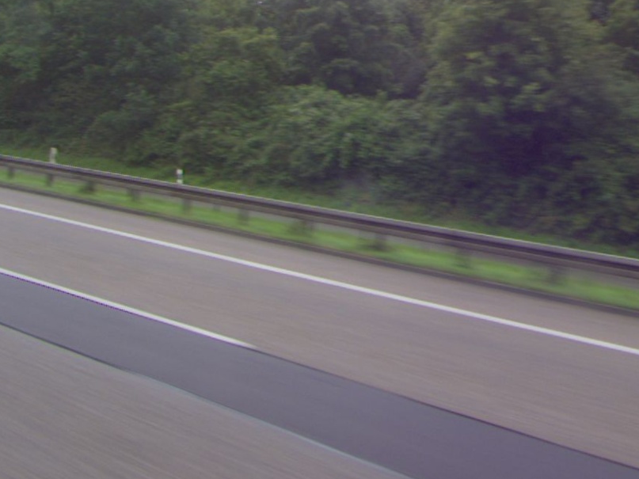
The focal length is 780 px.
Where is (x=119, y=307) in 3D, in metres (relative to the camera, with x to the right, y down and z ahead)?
(-1.87, 0.63, 8.26)

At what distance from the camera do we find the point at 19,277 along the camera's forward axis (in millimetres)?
9412

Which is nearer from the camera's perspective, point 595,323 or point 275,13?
point 595,323

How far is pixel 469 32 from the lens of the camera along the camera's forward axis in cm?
3058

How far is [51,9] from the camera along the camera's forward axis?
165 feet

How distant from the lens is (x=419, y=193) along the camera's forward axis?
112 ft

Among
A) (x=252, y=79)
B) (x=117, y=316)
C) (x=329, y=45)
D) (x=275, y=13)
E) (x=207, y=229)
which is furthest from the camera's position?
(x=275, y=13)

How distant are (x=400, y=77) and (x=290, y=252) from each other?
130 ft

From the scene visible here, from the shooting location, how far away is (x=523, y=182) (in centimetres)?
3129

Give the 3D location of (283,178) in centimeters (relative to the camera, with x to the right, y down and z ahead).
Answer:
(-154, -277, 3798)

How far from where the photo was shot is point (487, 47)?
3187cm

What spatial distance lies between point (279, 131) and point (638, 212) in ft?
58.7

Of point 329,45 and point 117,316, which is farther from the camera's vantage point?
point 329,45

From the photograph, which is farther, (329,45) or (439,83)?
(329,45)

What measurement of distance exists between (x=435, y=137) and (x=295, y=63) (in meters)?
15.4

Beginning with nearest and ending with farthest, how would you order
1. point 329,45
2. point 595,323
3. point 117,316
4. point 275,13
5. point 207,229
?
point 117,316, point 595,323, point 207,229, point 329,45, point 275,13

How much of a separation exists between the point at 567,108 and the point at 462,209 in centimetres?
628

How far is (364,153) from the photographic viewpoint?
35.5 m

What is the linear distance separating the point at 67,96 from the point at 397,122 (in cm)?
1933

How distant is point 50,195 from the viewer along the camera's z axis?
22.4 metres

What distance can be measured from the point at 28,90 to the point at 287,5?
15.5m

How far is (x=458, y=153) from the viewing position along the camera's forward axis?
32955 millimetres

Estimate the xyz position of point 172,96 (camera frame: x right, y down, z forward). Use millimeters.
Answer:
(-7547, -7365, 43905)
